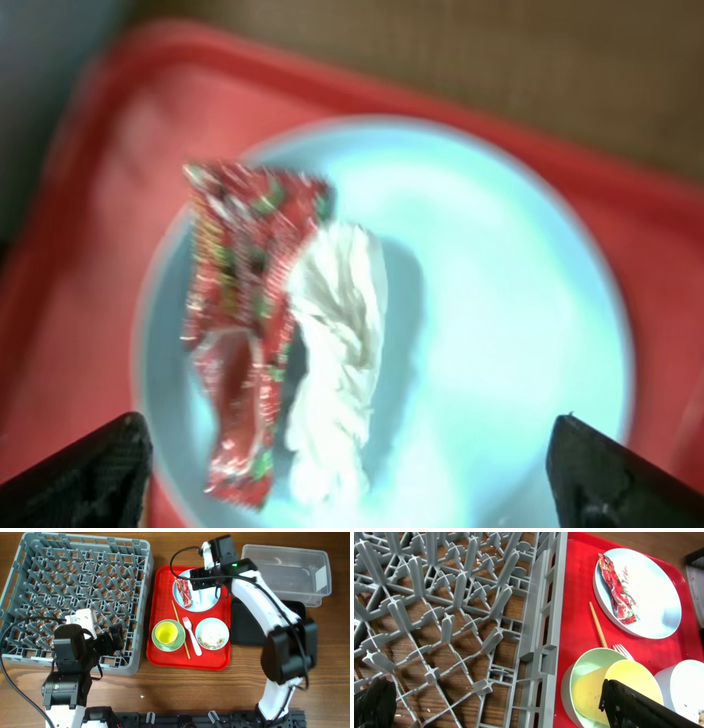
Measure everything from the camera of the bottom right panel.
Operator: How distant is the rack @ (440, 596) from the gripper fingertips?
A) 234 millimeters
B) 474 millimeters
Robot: A
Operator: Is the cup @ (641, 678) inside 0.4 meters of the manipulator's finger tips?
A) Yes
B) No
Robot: A
